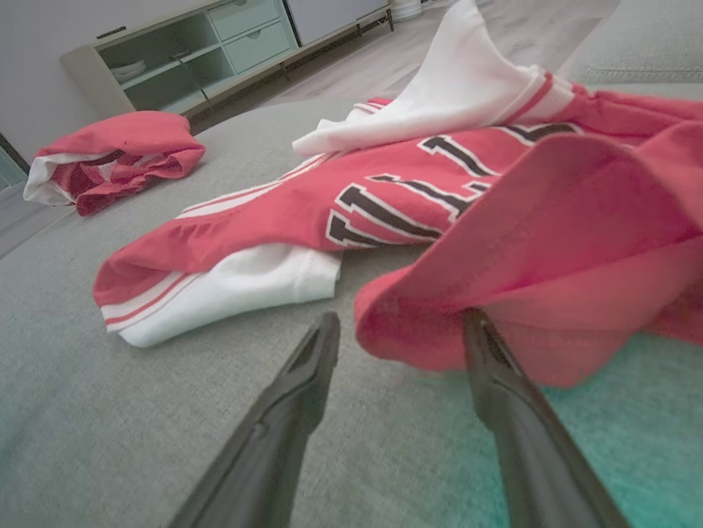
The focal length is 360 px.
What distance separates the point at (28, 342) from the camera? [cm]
About 25.7 cm.
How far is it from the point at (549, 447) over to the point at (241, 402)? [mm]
They're about 120 mm apart.
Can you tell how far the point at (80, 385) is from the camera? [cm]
Around 19.9 cm.
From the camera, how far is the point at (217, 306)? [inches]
Roughly 6.7 in from the viewpoint.
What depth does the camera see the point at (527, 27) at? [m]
That's 1.999 m.
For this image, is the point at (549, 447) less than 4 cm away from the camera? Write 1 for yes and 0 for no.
0
